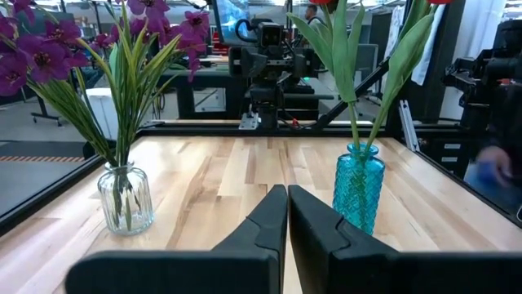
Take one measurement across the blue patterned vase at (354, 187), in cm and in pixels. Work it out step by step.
True size ≈ 5.3 cm
Edges: (335, 184), (379, 191)
Apparent size = sqrt((379 - 335)^2 + (191 - 184)^2) = 45 px
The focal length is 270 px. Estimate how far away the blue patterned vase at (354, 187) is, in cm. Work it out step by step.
Distance = focal length * true size / apparent size = 270 * 5.3 / 45 = 31.8 cm
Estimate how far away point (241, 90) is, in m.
1.079
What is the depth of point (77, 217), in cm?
39.7
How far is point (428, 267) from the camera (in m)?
0.035
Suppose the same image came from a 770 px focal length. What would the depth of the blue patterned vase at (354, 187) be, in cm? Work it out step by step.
Distance = focal length * true size / apparent size = 770 * 5.3 / 45 = 90.7 cm
